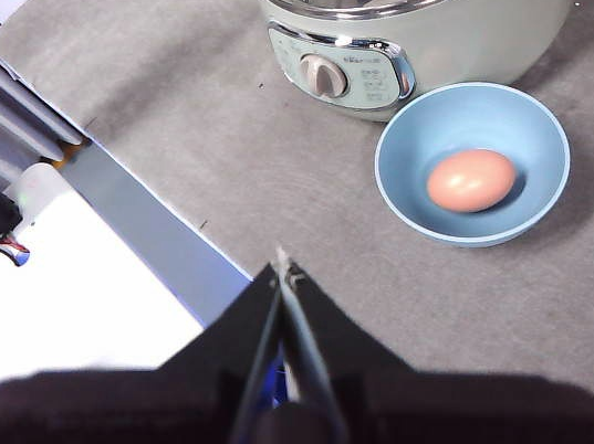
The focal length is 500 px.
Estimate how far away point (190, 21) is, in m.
0.597
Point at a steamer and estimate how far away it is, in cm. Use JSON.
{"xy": [407, 25], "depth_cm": 31.2}
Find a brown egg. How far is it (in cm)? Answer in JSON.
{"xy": [470, 180], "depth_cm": 33.8}
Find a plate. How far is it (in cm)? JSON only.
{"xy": [518, 124], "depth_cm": 35.4}
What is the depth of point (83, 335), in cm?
44.3
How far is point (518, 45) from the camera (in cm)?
35.1
